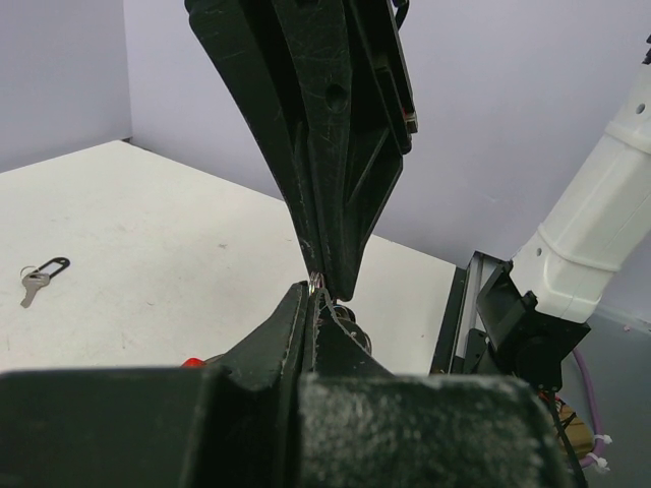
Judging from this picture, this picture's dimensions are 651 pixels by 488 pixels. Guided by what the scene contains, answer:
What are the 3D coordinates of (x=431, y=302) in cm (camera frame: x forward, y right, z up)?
(55.1, 14.9, -7.4)

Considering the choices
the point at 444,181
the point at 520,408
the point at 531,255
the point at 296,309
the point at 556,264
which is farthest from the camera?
the point at 444,181

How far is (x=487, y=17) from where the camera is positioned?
52.0 cm

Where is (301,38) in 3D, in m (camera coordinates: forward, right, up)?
(0.134, -0.007, 0.071)

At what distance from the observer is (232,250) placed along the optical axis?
0.567m

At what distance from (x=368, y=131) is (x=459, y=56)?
0.474 m

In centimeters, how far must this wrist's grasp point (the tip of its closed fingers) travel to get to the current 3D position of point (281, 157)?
5.5

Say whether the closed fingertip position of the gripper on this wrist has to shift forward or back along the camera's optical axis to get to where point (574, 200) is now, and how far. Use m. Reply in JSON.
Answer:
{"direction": "forward", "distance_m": 0.152}

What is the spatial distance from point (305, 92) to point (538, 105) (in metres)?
0.522

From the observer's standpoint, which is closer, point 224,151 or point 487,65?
point 487,65

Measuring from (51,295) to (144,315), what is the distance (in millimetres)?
105

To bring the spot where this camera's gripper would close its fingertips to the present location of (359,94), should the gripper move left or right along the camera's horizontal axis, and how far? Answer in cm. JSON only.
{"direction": "right", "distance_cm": 1.9}

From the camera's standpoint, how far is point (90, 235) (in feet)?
1.756

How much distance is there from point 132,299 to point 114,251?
100 mm

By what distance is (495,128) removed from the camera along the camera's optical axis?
579 millimetres

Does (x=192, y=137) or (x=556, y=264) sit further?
(x=192, y=137)

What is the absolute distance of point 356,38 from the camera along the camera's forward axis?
0.143 m

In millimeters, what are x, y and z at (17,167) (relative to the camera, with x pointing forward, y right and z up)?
(658, -509, 135)

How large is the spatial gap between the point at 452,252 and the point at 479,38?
0.333 meters

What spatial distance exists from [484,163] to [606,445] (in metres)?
0.392

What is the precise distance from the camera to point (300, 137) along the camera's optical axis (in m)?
0.158

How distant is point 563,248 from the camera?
305mm

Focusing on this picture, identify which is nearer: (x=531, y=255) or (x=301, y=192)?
(x=301, y=192)

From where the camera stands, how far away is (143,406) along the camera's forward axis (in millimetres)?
32

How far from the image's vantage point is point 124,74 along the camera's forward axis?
0.776 m

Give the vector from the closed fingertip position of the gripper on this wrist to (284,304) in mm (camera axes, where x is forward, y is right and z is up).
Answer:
(-28, -7, 0)

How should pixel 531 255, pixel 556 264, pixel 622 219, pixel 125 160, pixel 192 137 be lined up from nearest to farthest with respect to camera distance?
pixel 622 219
pixel 556 264
pixel 531 255
pixel 125 160
pixel 192 137
